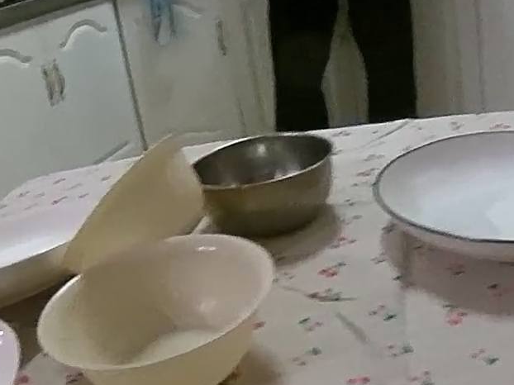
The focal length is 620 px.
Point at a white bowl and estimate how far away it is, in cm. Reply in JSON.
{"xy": [158, 320], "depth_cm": 30.2}
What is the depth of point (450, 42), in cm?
170.9
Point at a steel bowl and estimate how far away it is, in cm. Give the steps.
Location: (264, 187)
Opposite edges: (204, 198), (332, 172)
Size in pixels = sqrt((332 - 204)^2 + (198 - 172)^2) = 131 px
Real size ≈ 8.0 cm
Depth = focal length * real size / size in pixels = 620 * 8.0 / 131 = 37.9 cm
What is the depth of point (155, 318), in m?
0.303
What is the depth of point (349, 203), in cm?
40.7
